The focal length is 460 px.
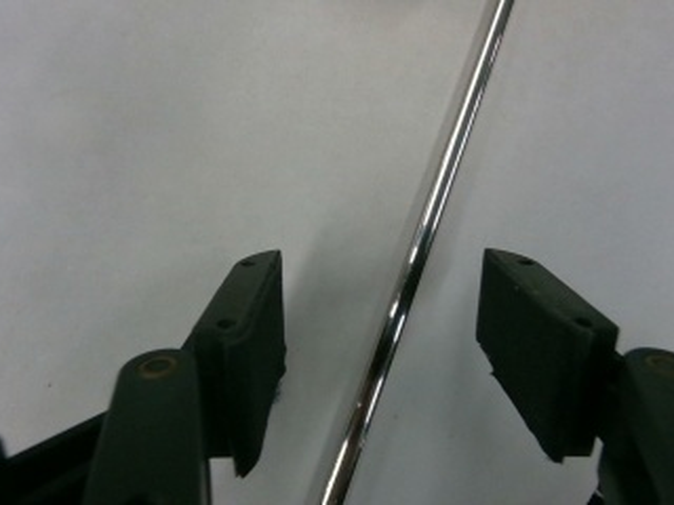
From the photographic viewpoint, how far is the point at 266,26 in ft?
0.408

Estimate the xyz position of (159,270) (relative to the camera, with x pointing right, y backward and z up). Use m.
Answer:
(-0.049, -0.127, -0.005)

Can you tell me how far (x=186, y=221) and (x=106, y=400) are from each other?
5.5 cm

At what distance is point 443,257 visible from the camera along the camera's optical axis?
0.128m

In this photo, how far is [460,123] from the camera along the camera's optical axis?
0.127m

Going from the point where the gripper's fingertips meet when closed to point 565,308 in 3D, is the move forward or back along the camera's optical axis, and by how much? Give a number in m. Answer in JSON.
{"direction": "back", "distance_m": 0.040}

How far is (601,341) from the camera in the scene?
67 mm

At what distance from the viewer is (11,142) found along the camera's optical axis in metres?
0.124

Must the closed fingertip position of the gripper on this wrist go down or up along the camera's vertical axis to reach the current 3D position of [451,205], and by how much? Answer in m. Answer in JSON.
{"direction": "up", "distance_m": 0.021}

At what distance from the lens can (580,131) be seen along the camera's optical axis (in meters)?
0.128

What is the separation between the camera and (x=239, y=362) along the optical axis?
6.8cm

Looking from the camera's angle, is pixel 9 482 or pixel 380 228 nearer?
pixel 9 482

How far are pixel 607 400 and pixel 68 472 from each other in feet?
0.256

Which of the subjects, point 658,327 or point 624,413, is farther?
point 658,327

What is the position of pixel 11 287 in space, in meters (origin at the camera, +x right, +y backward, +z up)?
(-0.089, -0.126, -0.010)

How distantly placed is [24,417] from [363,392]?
9.5cm

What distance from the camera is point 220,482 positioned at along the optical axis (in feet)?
0.417

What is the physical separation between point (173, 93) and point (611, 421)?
0.124 m

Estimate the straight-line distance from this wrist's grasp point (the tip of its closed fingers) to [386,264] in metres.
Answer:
0.015

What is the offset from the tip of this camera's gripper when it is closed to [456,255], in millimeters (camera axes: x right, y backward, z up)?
(22, -15, 7)

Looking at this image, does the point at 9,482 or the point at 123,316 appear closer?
the point at 9,482

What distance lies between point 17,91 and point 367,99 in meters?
0.094

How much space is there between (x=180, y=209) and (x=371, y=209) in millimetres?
53

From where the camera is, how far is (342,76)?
0.125 m

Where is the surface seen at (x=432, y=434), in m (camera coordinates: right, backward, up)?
(0.028, -0.131, -0.052)
